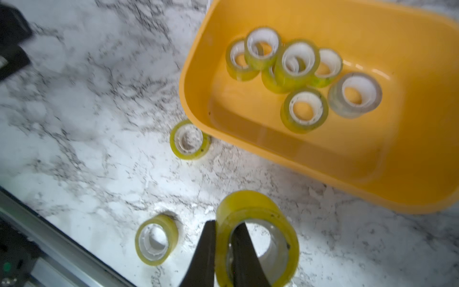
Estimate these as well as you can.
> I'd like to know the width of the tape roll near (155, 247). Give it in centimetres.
Somewhere near 4.6 centimetres.
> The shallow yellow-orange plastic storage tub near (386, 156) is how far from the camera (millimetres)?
Somewhere near 182 millimetres.
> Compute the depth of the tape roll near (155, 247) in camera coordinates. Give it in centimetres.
Roughly 19.3 centimetres from the viewpoint.
